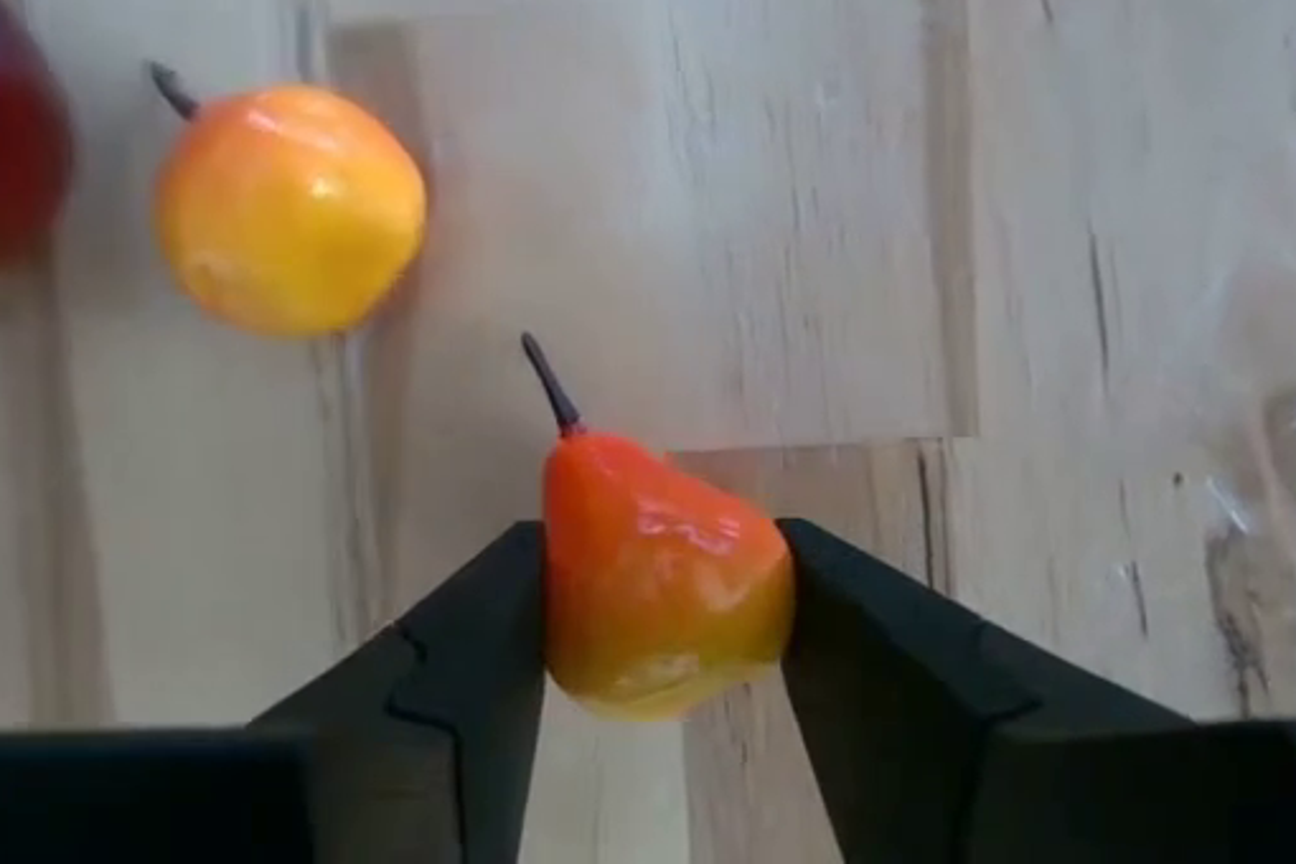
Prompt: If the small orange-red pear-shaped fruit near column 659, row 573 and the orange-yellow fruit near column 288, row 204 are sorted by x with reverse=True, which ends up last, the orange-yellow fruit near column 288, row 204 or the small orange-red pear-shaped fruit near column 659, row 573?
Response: the orange-yellow fruit

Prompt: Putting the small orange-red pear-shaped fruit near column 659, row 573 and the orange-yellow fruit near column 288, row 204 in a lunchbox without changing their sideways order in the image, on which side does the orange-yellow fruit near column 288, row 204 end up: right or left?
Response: left

